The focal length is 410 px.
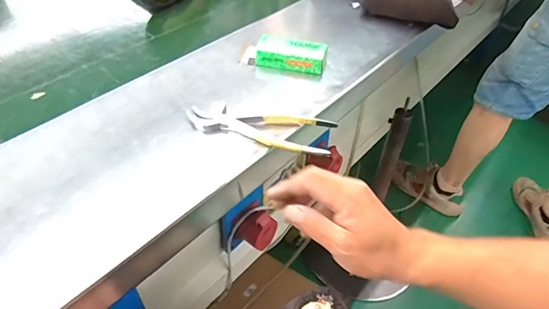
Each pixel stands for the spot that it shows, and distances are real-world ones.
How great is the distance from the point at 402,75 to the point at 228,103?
2.414 ft

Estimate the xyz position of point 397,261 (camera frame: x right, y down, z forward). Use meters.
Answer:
(0.109, 0.095, 0.365)

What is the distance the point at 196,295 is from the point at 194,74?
492mm

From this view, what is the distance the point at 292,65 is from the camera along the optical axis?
63.3cm

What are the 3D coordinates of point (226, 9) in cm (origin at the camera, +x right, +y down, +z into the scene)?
(-12.0, -36.0, 102.1)

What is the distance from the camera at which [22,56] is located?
75.2 cm

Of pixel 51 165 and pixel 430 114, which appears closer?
pixel 51 165

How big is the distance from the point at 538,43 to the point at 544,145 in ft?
1.439

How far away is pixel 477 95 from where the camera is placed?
1.062 m

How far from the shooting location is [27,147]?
0.484 m

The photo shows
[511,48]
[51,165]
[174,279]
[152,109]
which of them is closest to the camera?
[51,165]

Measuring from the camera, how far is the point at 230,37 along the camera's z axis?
28.03 inches

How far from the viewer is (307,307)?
1.491 ft

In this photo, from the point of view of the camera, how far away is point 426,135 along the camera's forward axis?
1.474 metres

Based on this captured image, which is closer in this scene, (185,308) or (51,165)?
(51,165)

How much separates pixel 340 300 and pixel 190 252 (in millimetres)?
465

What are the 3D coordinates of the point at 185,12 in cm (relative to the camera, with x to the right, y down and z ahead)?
(-19.9, -31.9, 92.2)

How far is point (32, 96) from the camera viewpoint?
642 millimetres

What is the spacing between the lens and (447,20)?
0.726m

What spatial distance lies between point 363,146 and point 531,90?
410mm

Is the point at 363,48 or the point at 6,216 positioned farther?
the point at 363,48

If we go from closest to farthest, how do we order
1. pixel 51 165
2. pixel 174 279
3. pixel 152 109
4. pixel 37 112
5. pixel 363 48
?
pixel 51 165
pixel 152 109
pixel 37 112
pixel 363 48
pixel 174 279

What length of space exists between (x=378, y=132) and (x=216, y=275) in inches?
20.76
